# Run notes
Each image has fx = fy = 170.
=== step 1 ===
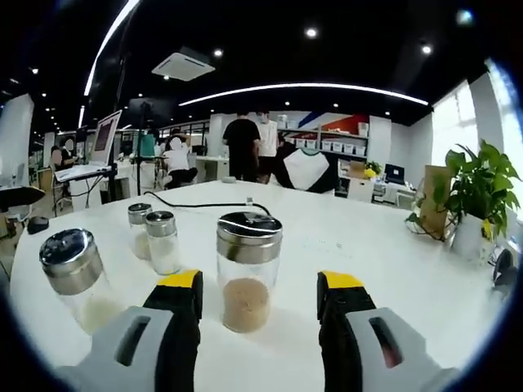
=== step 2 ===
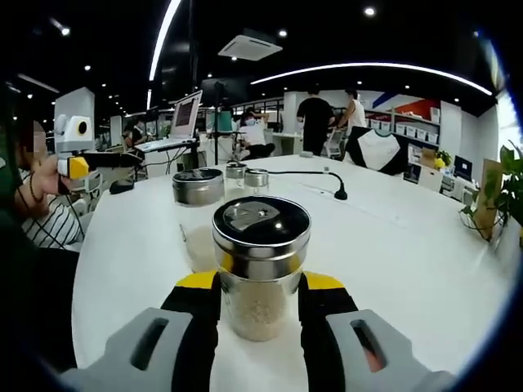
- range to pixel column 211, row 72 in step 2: 3.5 meters.
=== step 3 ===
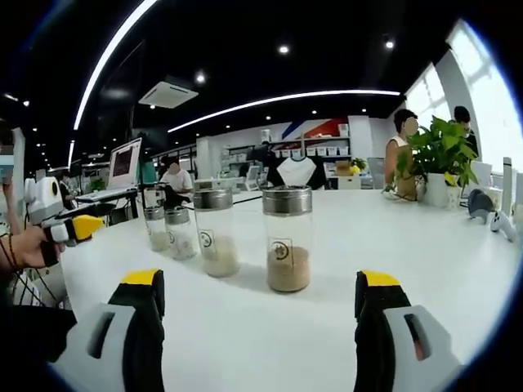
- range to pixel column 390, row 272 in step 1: 0.2 meters.
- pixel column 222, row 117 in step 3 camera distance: 5.1 meters.
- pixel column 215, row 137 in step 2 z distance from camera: 1.8 meters.
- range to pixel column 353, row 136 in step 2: 1.0 meters.
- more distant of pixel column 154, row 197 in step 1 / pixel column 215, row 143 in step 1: Pixel column 215, row 143 in step 1.
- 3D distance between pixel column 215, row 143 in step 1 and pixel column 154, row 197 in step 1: 5.6 meters.
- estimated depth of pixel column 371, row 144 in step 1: 3.7 meters.
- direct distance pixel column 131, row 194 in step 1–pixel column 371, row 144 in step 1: 5.1 meters.
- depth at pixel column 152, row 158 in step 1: 1.5 meters.
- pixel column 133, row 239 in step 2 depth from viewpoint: 0.2 meters.
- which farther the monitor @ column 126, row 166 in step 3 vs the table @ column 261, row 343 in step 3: The monitor.
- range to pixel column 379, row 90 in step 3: 2.4 meters.
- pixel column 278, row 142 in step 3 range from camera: 5.1 meters.
